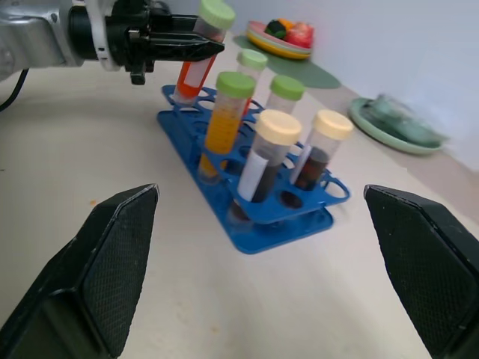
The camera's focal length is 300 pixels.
* **true width of the green cap at x=285, y=86:** 3.4 cm
